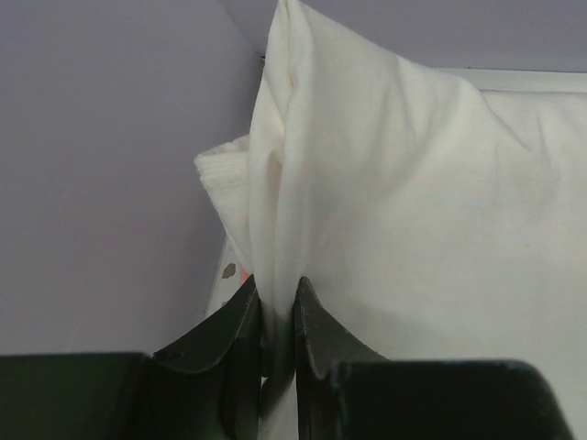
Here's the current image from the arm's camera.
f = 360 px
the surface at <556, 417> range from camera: 31 mm.
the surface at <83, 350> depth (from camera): 271 mm.
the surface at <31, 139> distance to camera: 210 mm.
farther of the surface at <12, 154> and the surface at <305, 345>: The surface at <12, 154>.
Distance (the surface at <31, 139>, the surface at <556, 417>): 263 mm.
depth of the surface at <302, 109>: 144 mm.
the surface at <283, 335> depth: 117 mm.
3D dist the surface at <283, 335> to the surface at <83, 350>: 230 mm.
